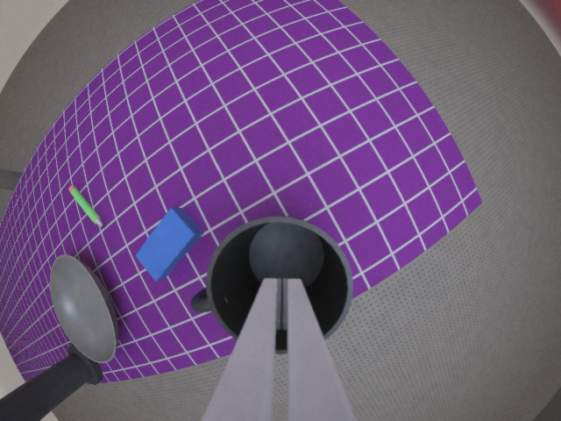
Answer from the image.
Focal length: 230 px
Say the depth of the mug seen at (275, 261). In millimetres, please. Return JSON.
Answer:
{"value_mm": 229}
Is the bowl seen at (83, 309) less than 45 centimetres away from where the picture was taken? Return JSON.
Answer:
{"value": true}
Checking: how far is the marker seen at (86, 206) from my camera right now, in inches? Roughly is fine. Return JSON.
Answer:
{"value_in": 9}
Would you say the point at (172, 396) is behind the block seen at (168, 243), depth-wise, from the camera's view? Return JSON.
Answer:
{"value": true}
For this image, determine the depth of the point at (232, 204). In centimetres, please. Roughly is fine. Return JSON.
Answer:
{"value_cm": 24}
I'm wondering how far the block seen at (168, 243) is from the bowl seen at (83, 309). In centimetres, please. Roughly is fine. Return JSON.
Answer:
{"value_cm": 25}
